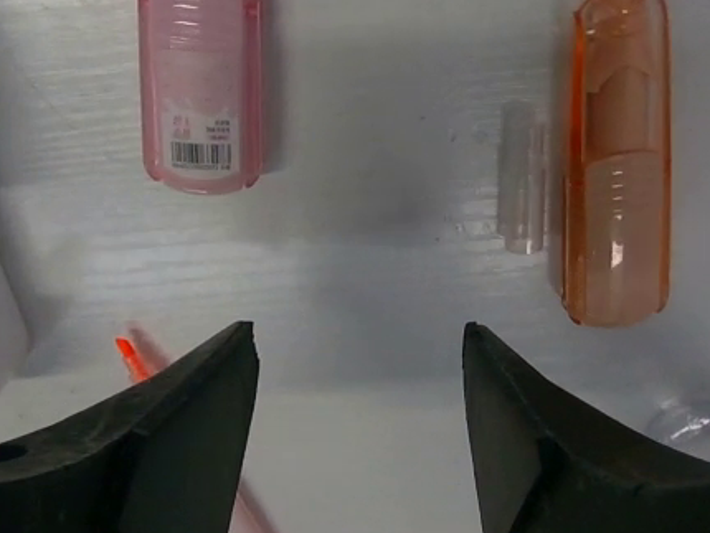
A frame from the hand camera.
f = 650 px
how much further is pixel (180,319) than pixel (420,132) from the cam around 2.5 centimeters
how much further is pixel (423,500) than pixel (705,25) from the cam around 7.2 centimeters
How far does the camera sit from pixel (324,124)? around 15.6 centimeters
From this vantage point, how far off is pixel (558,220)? around 16.8 centimeters
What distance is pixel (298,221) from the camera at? around 16.8 centimeters
